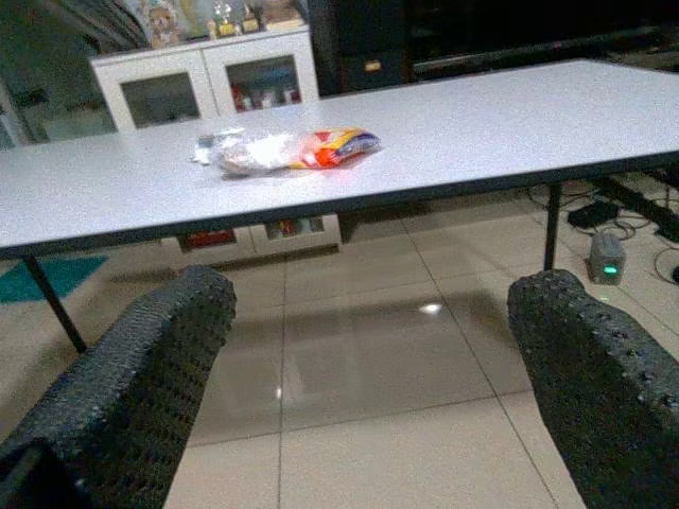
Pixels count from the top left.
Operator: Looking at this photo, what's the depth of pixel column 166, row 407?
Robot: about 7.2cm
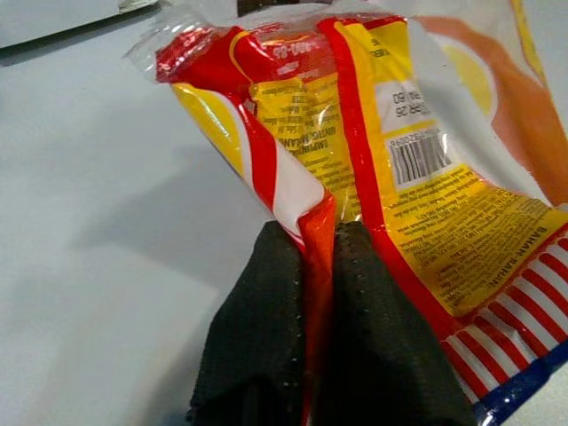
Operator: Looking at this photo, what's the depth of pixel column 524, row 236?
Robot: about 9.8cm
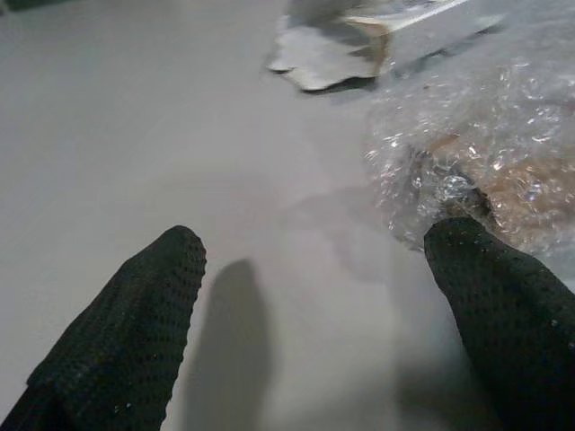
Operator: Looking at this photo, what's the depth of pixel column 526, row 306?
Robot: about 6.3cm
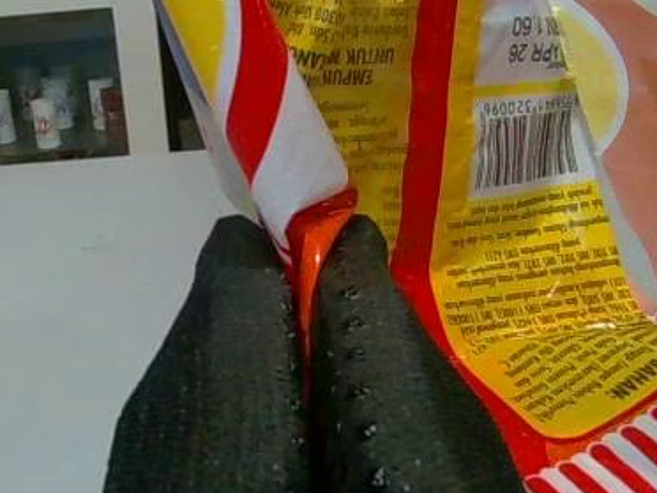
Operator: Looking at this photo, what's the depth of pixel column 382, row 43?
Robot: about 12.7cm
